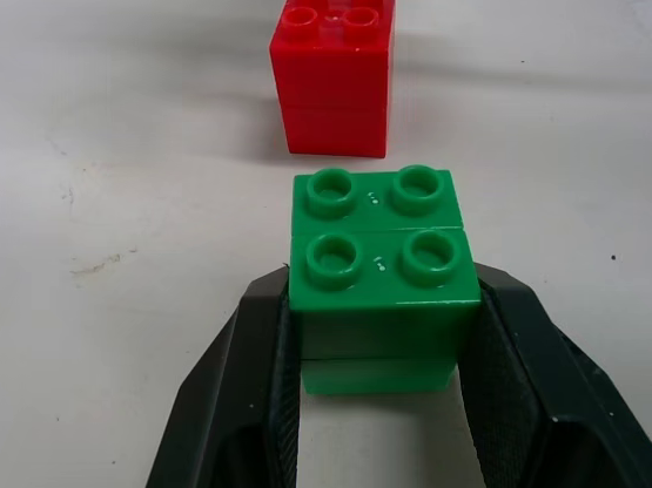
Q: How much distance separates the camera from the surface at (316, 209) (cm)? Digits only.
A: 8.8
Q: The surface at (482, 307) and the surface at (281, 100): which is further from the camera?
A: surface at (281, 100)
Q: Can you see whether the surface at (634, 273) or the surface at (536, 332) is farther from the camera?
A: surface at (634, 273)
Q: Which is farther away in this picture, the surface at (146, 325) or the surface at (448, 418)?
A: surface at (146, 325)
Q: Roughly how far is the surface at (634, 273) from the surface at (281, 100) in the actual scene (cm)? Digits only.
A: 10.3
